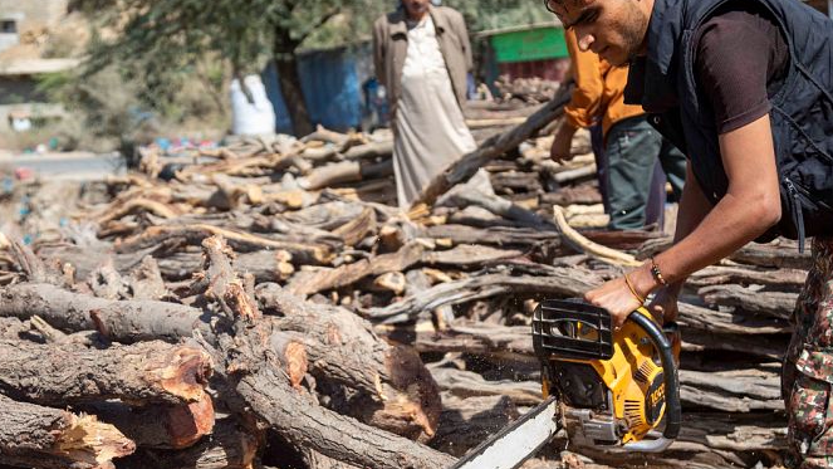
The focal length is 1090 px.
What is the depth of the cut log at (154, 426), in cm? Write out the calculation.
Endpoints: (94, 414), (215, 408)
True size ≈ 37.7 cm
Size in pixels = √((215 - 94)² + (414 - 408)²) = 121 px
Depth = focal length · true size / size in pixels = 1090 · 37.7 / 121 = 339.6 cm
